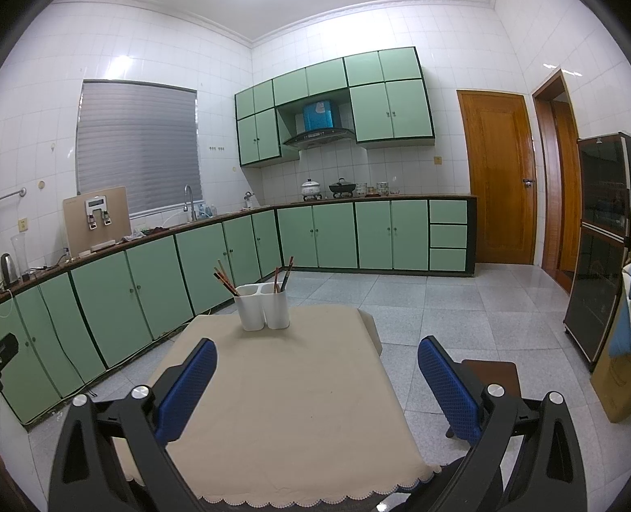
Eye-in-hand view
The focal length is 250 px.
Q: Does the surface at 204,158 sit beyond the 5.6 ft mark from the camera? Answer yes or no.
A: Yes.
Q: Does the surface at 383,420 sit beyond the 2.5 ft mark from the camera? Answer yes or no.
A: No.
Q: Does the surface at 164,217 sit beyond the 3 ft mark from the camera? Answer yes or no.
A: Yes.
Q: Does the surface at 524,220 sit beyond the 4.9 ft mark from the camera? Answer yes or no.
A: Yes.
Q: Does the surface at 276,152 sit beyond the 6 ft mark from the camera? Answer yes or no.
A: Yes.
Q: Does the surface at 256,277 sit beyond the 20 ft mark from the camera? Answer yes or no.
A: No.
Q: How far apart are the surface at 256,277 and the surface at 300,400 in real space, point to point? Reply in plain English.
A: Around 7.1 ft.
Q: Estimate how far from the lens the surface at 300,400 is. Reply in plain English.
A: The camera is 1.4 ft from the surface at 300,400.
